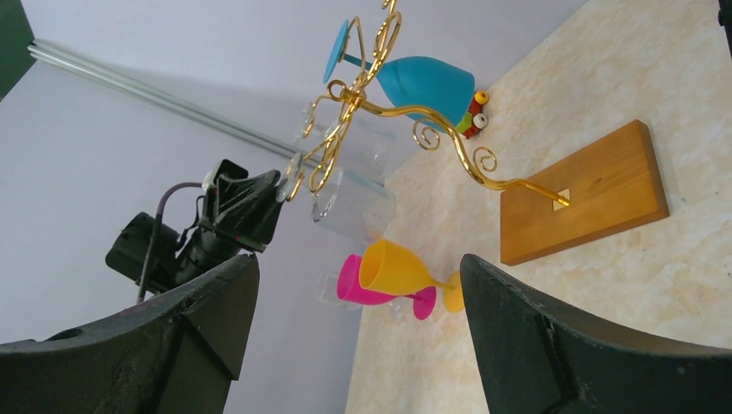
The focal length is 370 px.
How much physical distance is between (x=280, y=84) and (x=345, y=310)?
1.956 ft

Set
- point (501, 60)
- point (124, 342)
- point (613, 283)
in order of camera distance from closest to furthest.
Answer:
point (124, 342) → point (613, 283) → point (501, 60)

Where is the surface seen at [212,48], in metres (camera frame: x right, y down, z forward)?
(-0.336, -0.352, 0.811)

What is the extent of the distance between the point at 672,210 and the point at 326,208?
347mm

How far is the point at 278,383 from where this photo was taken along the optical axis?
86.4 cm

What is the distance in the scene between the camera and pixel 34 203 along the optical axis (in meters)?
0.78

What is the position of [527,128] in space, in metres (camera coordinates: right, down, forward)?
(0.269, -0.134, 0.619)

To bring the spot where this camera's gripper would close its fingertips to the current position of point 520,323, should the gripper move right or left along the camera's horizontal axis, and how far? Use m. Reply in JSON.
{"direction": "right", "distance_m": 0.042}

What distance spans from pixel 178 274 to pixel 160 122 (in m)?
0.67

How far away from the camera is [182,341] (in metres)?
0.09

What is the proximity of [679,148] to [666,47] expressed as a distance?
0.14 m

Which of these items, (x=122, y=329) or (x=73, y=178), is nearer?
(x=122, y=329)

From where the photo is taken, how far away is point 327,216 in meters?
0.38

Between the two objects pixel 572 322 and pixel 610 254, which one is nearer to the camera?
pixel 572 322

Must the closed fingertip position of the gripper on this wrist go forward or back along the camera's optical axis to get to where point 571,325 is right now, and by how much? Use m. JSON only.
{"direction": "back", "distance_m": 0.071}

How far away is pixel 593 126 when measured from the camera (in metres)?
0.49

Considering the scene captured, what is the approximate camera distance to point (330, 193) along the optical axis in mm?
385

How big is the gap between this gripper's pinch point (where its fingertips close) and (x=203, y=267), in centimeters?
34.2

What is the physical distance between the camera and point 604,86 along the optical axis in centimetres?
50.1

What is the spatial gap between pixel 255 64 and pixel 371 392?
75.1 cm

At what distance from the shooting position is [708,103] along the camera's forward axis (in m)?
0.38

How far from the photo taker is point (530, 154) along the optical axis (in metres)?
0.59

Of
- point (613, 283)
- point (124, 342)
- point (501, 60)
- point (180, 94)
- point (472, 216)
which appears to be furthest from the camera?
point (180, 94)

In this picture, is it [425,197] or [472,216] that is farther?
[425,197]

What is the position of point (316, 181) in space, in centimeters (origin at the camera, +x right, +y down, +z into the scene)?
(-4.4, -2.4, 32.6)

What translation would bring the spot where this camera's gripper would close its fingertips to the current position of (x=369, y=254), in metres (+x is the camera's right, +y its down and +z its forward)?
(0.010, 0.053, 0.469)

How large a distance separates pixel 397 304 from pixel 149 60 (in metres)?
0.80
